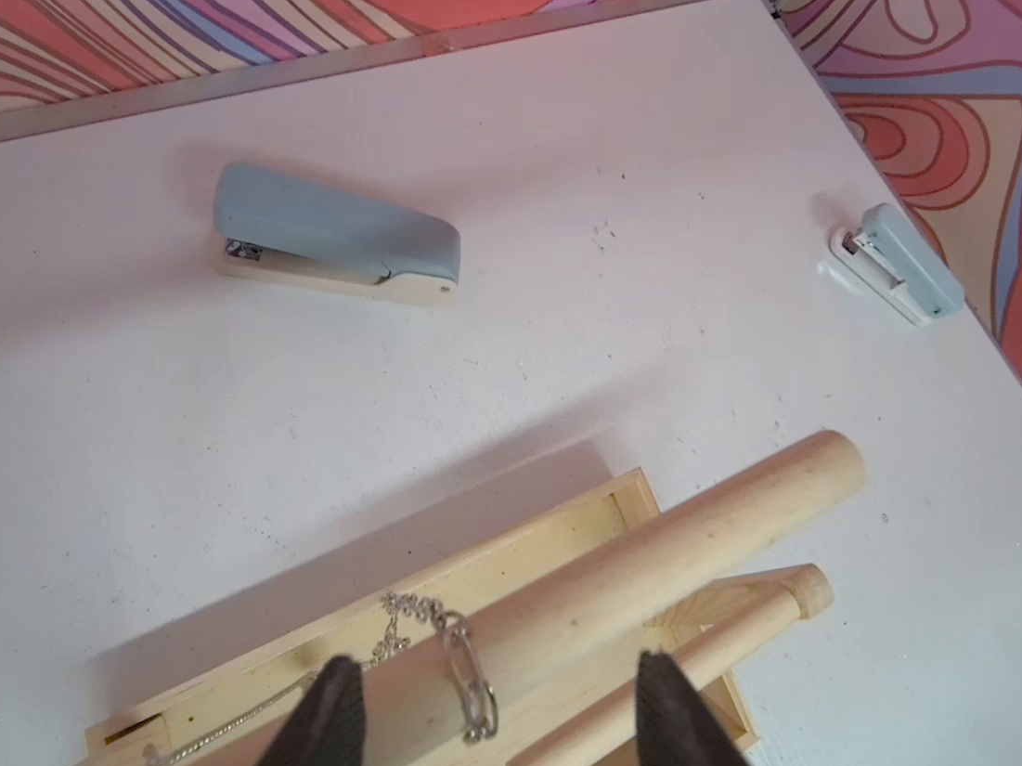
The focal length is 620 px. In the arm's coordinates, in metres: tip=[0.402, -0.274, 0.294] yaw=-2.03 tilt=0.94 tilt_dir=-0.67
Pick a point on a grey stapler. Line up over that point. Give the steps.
Grey stapler: at (304, 234)
Going straight down, the gripper lands at: (453, 683)
Offset right in the picture ~ -0.053 m
Offset up in the picture ~ 0.210 m
Picture right, in the arm's axes = (cos(yaw), sin(yaw)) = (cos(-2.03), sin(-2.03)) = (-0.443, -0.896)
Picture up, in the arm's axes = (-sin(yaw), cos(yaw)) = (0.896, -0.443)
Move = offset right * picture right + offset up * picture up = -0.053 * (-0.443, -0.896) + 0.210 * (0.896, -0.443) = (0.212, -0.046) m
New position = tip + move = (0.402, -0.274) + (0.212, -0.046) = (0.614, -0.320) m
Length of the move = sqrt(0.212**2 + (-0.046)**2) = 0.217 m
Lined up before the move (within 0.02 m)? 0.217 >= 0.02, so no
